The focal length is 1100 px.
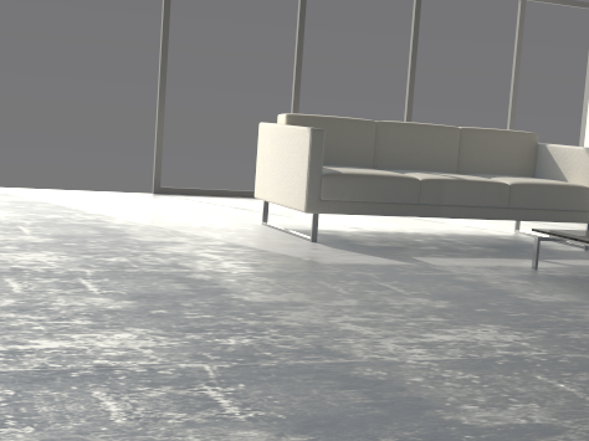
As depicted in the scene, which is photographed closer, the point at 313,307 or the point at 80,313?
the point at 80,313

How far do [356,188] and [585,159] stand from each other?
1.54m

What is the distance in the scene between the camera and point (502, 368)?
10.0 ft

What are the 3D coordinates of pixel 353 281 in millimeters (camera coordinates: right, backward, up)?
(242, -4487, -249)

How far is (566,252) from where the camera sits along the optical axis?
6.11 m

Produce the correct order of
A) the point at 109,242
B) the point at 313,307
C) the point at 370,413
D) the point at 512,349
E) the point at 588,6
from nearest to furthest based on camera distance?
the point at 370,413
the point at 512,349
the point at 313,307
the point at 109,242
the point at 588,6

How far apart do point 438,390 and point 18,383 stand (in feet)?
3.32

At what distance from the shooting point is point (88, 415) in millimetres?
2341

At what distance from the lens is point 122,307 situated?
3.58 meters

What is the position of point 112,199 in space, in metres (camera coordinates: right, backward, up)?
(-1.20, -7.38, 0.14)

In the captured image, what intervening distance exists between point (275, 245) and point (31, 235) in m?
1.16

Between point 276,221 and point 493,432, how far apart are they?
4343mm

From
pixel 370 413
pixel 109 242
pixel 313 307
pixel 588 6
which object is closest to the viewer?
pixel 370 413

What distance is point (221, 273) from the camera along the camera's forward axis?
4442 mm

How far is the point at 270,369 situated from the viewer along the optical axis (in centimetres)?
286

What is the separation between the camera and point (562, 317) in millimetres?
3956

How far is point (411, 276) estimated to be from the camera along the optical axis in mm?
4748

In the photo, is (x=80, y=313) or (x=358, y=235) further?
(x=358, y=235)

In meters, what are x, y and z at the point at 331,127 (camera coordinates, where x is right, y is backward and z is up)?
(0.21, -6.34, 0.53)

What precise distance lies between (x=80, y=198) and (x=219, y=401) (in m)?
4.97

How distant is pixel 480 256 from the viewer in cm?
565

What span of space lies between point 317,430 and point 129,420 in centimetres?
39

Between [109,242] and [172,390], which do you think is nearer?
[172,390]
